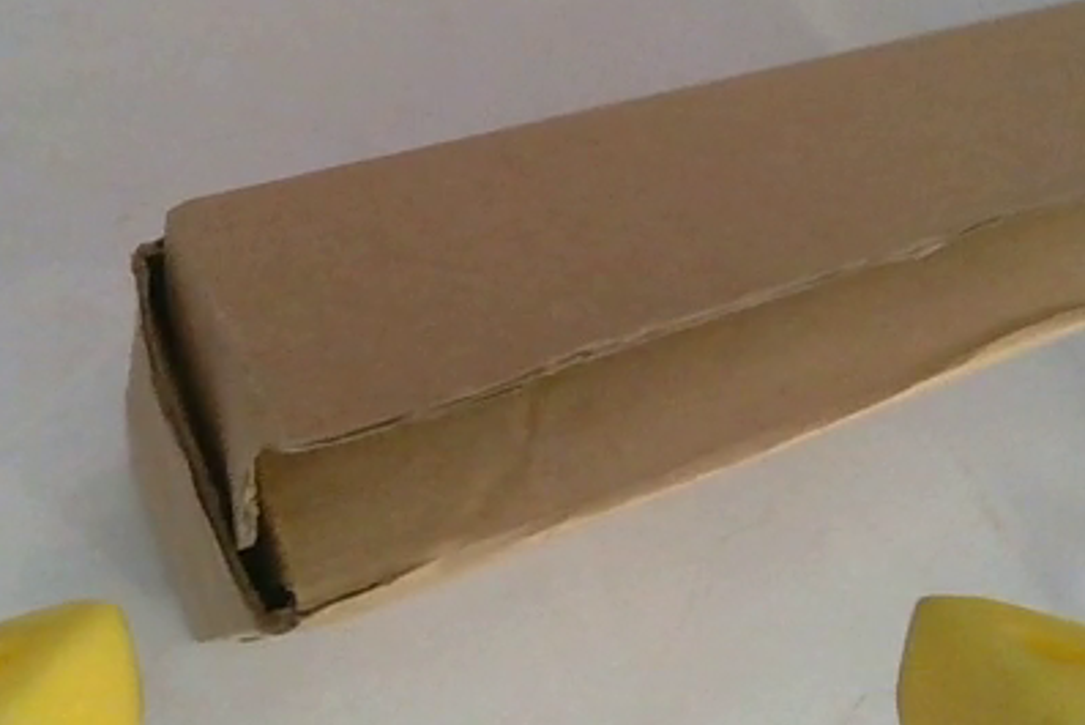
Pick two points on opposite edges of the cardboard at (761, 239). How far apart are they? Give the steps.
True size ≈ 5.4 cm
Edge pixels: (726, 82), (805, 434)
Apparent size = √((805 − 726)² + (434 − 82)²) = 361 px
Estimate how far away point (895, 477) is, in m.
0.351
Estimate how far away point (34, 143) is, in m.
0.290
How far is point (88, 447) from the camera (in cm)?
27.4
